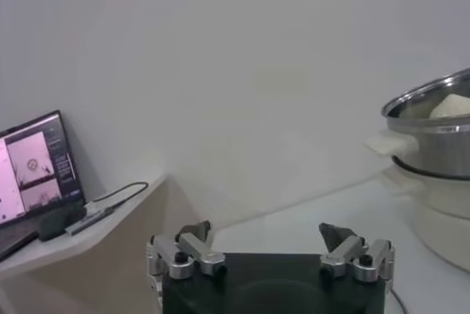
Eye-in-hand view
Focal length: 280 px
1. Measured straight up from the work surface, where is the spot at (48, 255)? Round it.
Its height is 0.21 meters.
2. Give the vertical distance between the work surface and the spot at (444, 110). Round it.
It's 0.19 meters up.
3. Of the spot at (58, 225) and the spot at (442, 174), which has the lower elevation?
The spot at (442, 174) is lower.
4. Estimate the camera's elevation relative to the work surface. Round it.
The camera is at 0.33 meters.
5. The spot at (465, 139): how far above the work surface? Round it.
It's 0.20 meters up.
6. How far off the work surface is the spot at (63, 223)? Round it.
It's 0.23 meters up.
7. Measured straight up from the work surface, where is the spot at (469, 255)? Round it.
It's 0.04 meters up.
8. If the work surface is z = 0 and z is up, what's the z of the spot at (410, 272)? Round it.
Its height is 0.00 meters.
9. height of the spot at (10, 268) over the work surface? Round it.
Its height is 0.21 meters.
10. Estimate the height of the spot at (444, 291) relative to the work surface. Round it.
It's 0.00 meters up.
